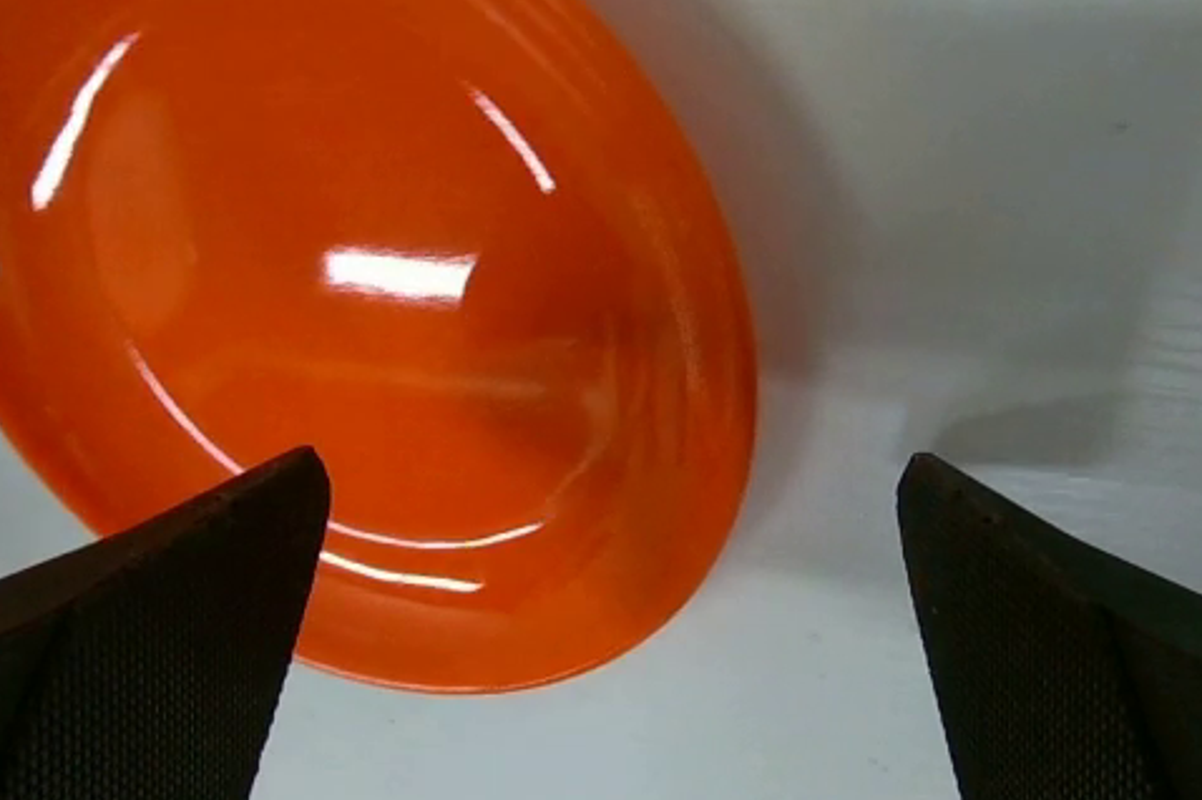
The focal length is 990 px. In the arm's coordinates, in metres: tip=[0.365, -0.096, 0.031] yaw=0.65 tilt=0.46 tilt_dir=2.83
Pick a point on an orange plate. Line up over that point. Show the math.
Orange plate: pixel (270, 162)
Where the gripper would land: (631, 432)
Error right in the picture: about -0.062 m
Error up in the picture: about 0.037 m
Picture right, in the arm's axes = (cos(yaw), sin(yaw)) = (cos(0.65), sin(0.65)) = (0.796, 0.605)
Picture up, in the arm's axes = (-sin(yaw), cos(yaw)) = (-0.605, 0.796)
Move = error right * picture right + error up * picture up = -0.062 * (0.796, 0.605) + 0.037 * (-0.605, 0.796) = (-0.072, -0.008) m
Goal = tip + move = (0.365, -0.096) + (-0.072, -0.008) = (0.293, -0.104) m
Length of the move = sqrt((-0.072)^2 + (-0.008)^2) = 0.072 m
Already lined up (within 0.02 m)? 0.072 >= 0.02, so no
